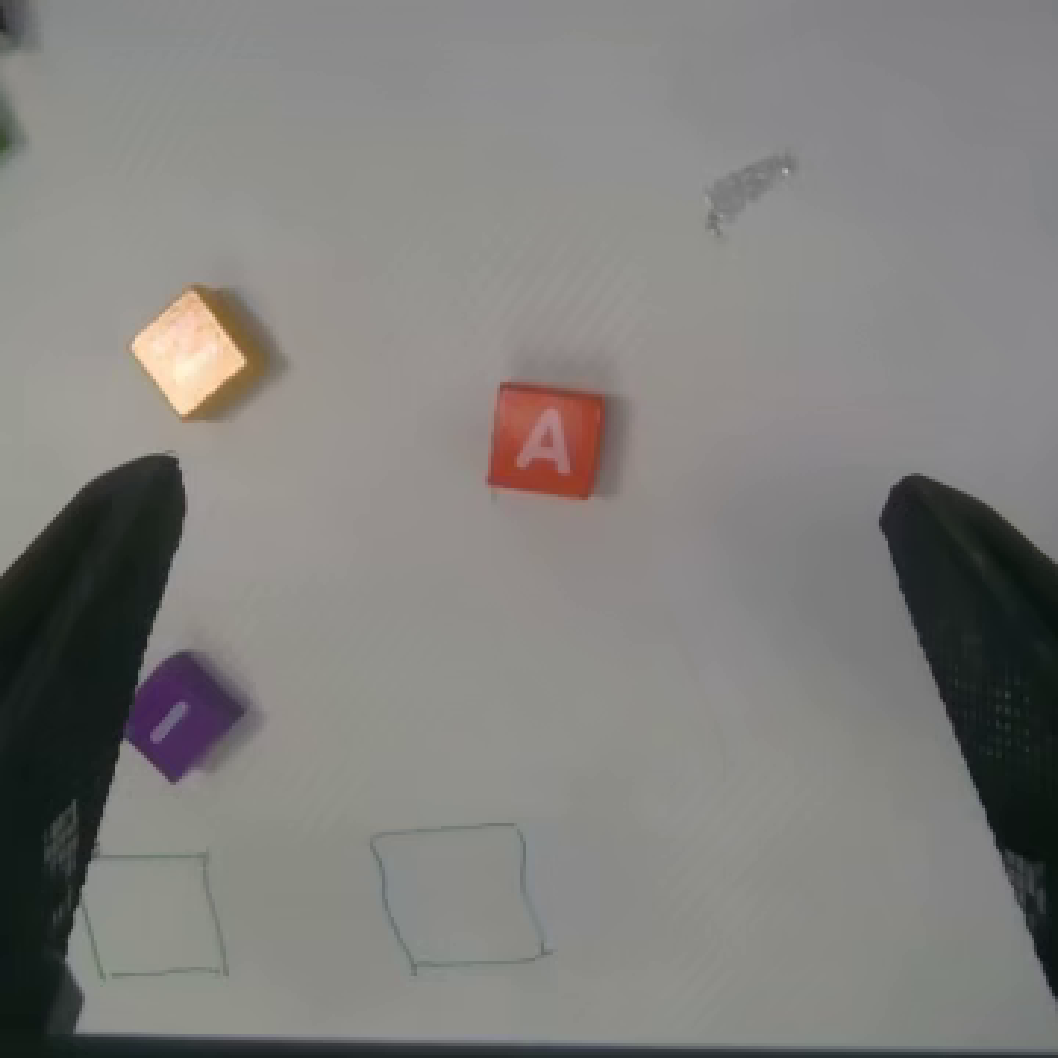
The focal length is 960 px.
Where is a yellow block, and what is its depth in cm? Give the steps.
Location: (201, 365)
Edges: (165, 312), (226, 395)
Size in pixels = sqrt((226 - 165)^2 + (395 - 312)^2) = 103 px
Actual size: about 3.1 cm
Distance = focal length * actual size / size in pixels = 960 * 3.1 / 103 = 28.9 cm
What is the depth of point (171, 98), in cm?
29.4
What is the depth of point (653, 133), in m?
0.27
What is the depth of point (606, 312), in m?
0.28
